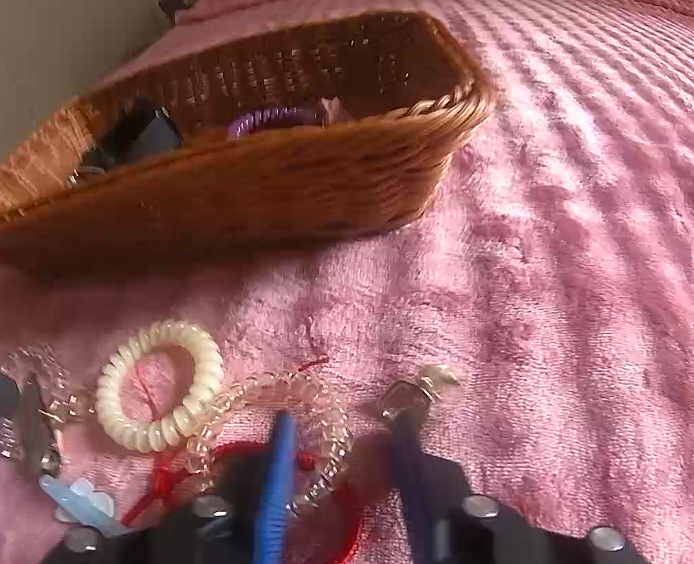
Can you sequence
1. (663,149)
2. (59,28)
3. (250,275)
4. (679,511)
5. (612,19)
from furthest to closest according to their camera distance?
(59,28) > (612,19) > (663,149) > (250,275) > (679,511)

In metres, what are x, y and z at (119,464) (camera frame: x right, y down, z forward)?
(-0.081, 0.063, 0.125)

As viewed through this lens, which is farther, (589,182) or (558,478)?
(589,182)

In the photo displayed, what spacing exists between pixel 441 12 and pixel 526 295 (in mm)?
483

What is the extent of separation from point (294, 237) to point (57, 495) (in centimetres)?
14.0

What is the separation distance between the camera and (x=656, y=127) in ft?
0.717

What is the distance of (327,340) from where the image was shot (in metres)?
0.147

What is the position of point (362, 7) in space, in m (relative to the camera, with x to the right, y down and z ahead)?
(0.024, -0.411, 0.541)

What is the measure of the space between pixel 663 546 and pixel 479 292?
0.356ft

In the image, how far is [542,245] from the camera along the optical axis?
0.161 metres

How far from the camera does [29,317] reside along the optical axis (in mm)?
190

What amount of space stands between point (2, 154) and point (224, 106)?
3.724ft

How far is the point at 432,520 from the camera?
0.067 metres

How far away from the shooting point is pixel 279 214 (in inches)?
6.29

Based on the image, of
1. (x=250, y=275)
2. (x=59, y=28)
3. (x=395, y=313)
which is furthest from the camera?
(x=59, y=28)

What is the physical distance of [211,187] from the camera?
0.139 meters

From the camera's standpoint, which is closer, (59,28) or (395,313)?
(395,313)

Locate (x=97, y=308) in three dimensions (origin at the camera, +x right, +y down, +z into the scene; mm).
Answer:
(-121, 10, 183)

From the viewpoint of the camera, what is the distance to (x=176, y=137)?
220mm

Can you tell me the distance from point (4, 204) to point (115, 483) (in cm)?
20.6

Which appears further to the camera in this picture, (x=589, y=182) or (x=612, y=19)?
(x=612, y=19)

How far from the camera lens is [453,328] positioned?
142 mm

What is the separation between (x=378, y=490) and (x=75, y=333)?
6.23 inches
